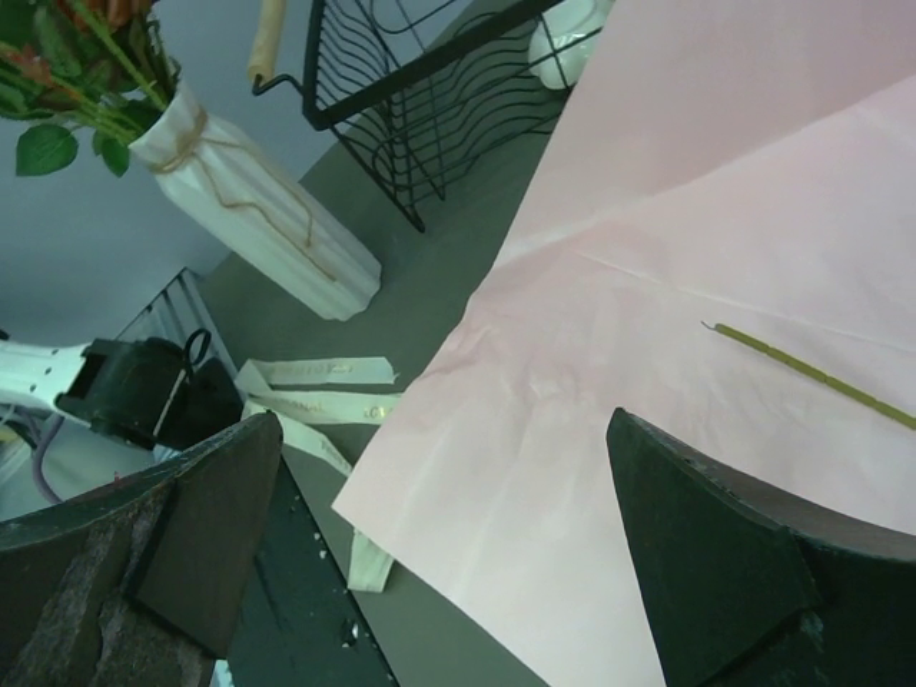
Width-wise, the vase at pixel (211, 171) comes in at eight centimetres.
Along its longest axis, the vase at pixel (211, 171) measures twenty-three centimetres.
From where the picture was taken, the vase at pixel (211, 171) is about forty-one centimetres away.
